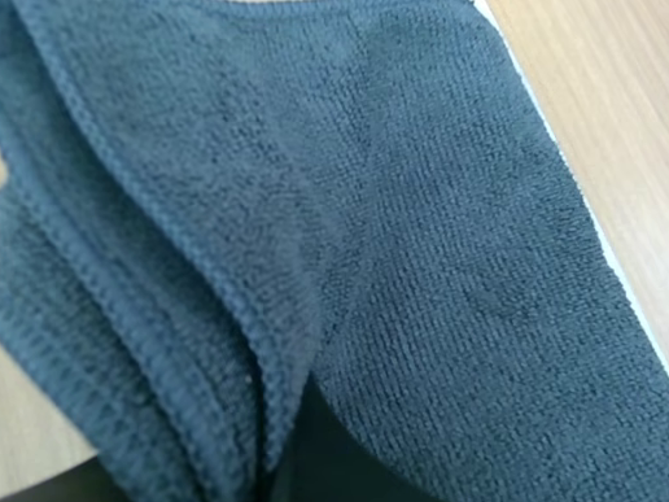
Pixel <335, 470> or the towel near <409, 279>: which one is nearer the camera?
pixel <335, 470>
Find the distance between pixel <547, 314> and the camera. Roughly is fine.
16 cm
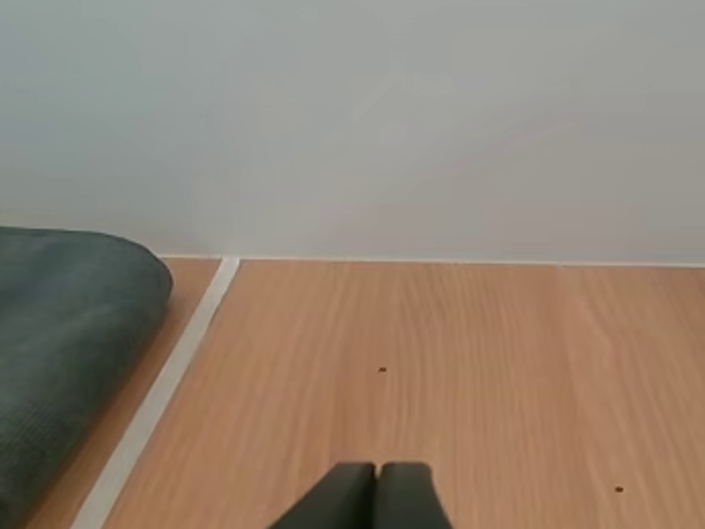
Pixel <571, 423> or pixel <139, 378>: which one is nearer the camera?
pixel <571, 423>
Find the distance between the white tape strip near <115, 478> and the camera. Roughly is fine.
34 cm
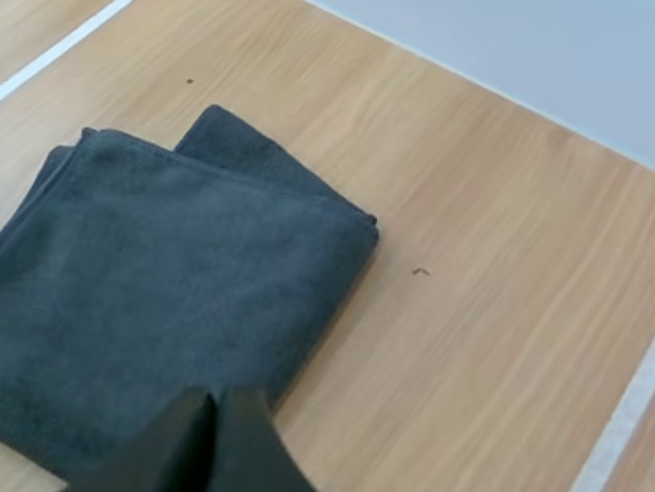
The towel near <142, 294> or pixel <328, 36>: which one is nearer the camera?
the towel near <142, 294>
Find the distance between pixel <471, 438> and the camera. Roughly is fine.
35 cm
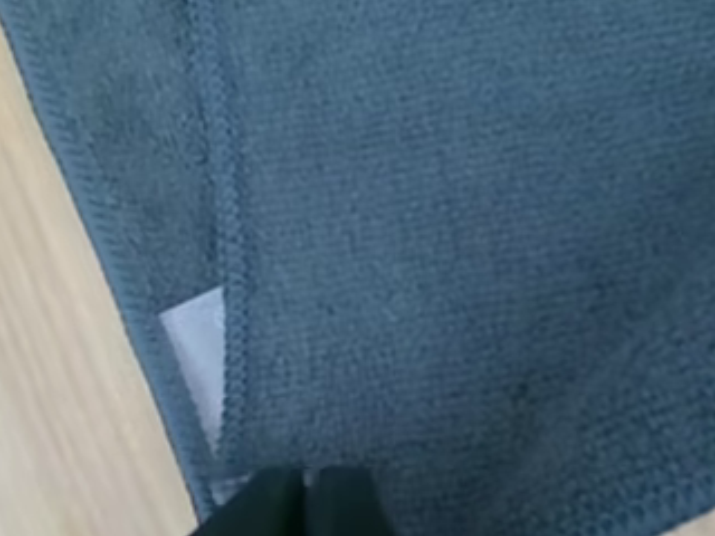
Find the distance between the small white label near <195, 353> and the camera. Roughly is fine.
17 cm
